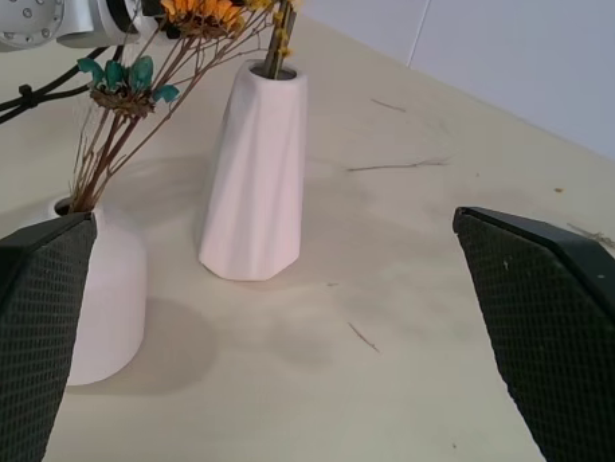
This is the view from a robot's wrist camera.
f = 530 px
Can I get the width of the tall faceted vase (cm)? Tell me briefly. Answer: To grasp the tall faceted vase, the gripper must open about 5.9 cm.
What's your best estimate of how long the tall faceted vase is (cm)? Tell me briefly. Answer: In real life, the tall faceted vase is about 14.8 cm long.
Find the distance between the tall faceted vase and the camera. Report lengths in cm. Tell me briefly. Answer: The estimated depth of the tall faceted vase from the camera is 33.3 cm.
